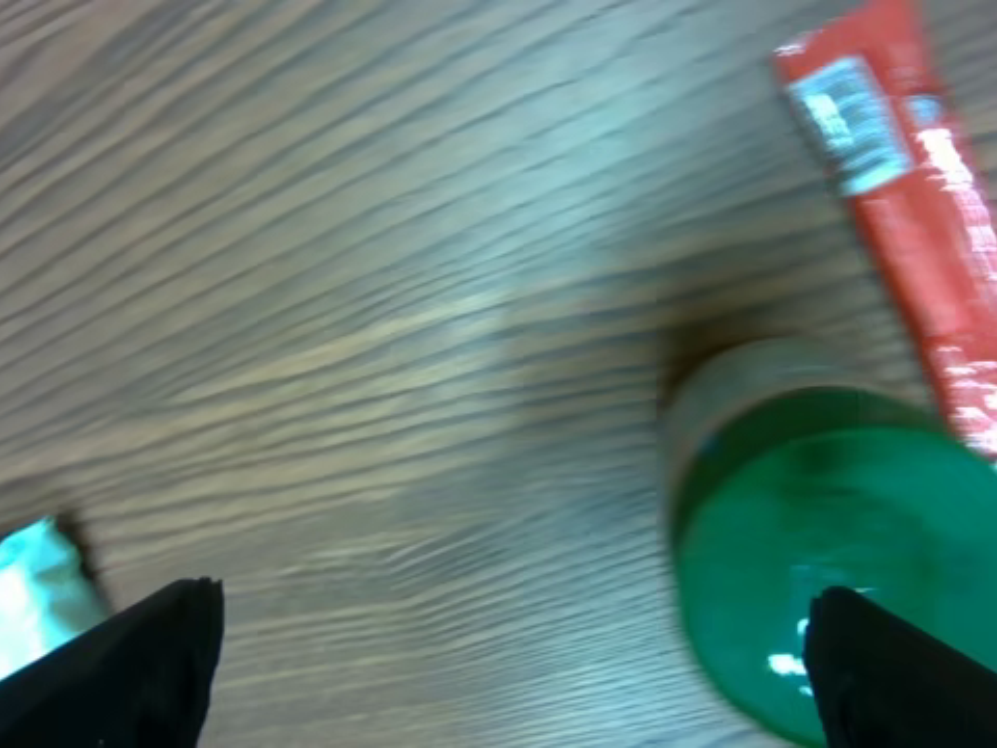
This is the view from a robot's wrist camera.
Left or right of the claw is the red sachet? Answer in a sentence.
Relative to the end effector, the red sachet falls on the right.
Left or right of the claw is the green lid? Answer in a sentence.
Relative to the end effector, the green lid falls on the right.
Tell me whether the hand should shift up or down, as the wrist camera sees it, to point at the red sachet. Answer in a sentence.
From the wrist cam's viewpoint, getting the tool on the red sachet means going up.
